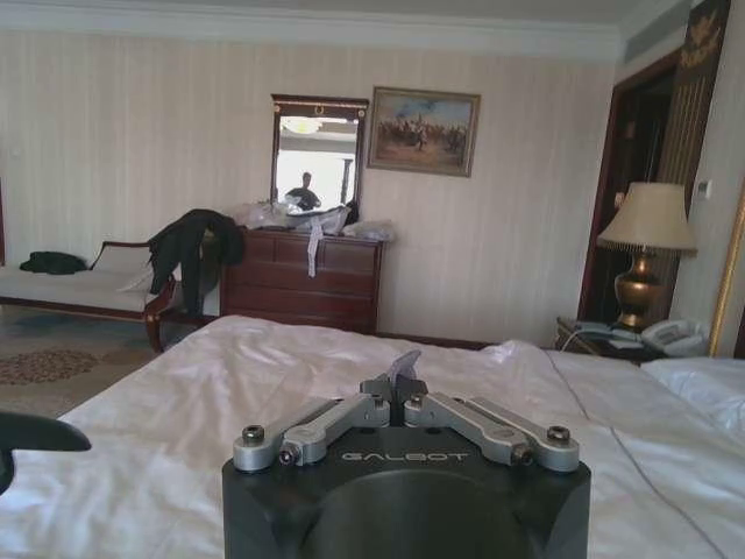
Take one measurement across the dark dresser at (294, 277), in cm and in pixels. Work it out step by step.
Real span ~ 113.5 cm
Edges: (224, 268), (378, 288)
Span in the image = sqrt((378 - 224)**2 + (288 - 268)**2) = 155 px
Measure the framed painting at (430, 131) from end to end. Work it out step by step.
Real span ~ 79.8 cm
Edges: (372, 126), (475, 136)
Span in the image = sqrt((475 - 372)**2 + (136 - 126)**2) = 103 px
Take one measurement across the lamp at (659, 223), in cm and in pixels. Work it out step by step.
Real span ~ 58.0 cm
Edges: (616, 292), (683, 186)
Span in the image = sqrt((683 - 616)**2 + (292 - 186)**2) = 125 px
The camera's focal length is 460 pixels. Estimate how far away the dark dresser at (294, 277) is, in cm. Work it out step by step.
Distance from the camera = focal length * real span / span in the image = 460 * 113.5 / 155 = 336.8 cm
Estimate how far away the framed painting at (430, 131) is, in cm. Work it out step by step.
Distance from the camera = focal length * real span / span in the image = 460 * 79.8 / 103 = 356.4 cm
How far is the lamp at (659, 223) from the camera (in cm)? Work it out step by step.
Distance from the camera = focal length * real span / span in the image = 460 * 58.0 / 125 = 213.4 cm
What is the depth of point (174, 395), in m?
1.13
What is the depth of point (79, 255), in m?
3.94
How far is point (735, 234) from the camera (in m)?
1.95
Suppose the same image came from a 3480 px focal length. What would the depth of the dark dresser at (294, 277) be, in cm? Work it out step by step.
Distance from the camera = focal length * real span / span in the image = 3480 * 113.5 / 155 = 2548.3 cm
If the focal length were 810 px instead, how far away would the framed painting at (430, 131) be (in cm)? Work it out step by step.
Distance from the camera = focal length * real span / span in the image = 810 * 79.8 / 103 = 627.6 cm
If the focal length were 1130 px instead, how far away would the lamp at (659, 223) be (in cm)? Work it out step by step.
Distance from the camera = focal length * real span / span in the image = 1130 * 58.0 / 125 = 524.3 cm
